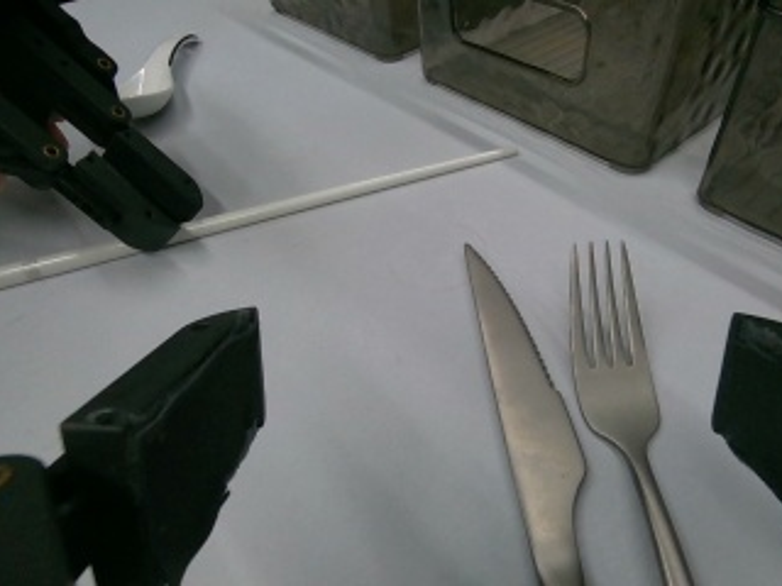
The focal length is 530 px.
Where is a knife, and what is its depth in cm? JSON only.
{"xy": [548, 465], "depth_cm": 14.8}
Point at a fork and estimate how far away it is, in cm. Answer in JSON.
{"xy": [609, 350], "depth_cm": 17.3}
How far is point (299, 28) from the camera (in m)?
0.379
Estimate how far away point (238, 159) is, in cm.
27.1
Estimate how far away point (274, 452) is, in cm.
16.0
